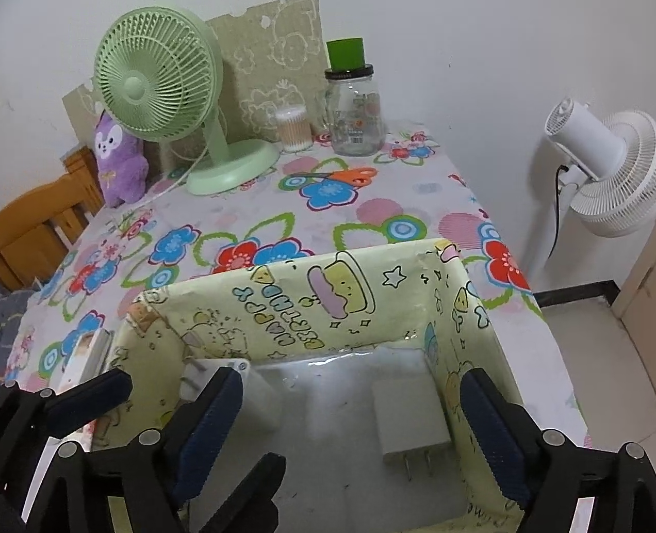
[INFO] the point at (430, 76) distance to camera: 50.0 cm
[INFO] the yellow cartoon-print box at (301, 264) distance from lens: 16.8 cm
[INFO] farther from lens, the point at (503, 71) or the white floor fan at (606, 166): the point at (503, 71)
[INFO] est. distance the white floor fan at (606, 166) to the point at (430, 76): 37.2 cm
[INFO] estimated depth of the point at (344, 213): 36.5 cm
